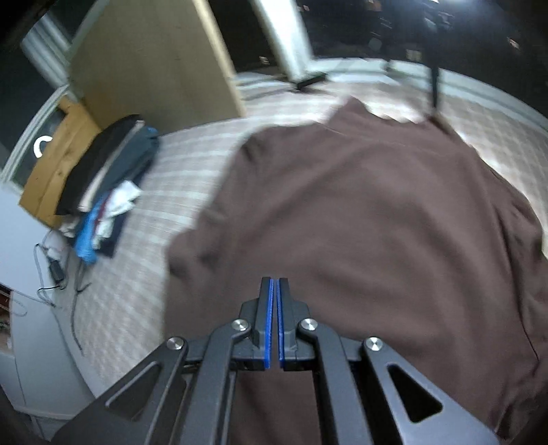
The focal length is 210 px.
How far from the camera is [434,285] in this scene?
0.129 metres

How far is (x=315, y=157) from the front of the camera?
0.217 m

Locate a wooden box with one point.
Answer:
(55, 161)

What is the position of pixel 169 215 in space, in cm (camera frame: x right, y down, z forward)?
(-15.5, -1.7, 28.5)

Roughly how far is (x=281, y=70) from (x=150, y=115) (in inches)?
12.22

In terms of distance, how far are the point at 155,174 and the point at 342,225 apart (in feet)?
1.150

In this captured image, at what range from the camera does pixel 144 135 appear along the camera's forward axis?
328mm

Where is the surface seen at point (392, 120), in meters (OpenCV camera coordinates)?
(0.156, -0.141, 0.222)

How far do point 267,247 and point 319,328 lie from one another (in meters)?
0.125

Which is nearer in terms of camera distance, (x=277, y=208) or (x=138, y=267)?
(x=277, y=208)

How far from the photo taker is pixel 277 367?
0.142 m

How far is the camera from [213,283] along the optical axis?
19.5 centimetres

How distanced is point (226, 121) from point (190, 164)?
10.5 cm

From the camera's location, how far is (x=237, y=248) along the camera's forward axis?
20.0 cm

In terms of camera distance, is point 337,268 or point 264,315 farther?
point 337,268

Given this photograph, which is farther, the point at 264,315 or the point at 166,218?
the point at 166,218

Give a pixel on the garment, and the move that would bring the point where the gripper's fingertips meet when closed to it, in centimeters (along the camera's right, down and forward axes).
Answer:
[370,219], offset (8.4, -4.3, 4.4)

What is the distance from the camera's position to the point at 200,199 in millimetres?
275

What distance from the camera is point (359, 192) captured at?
0.187 meters
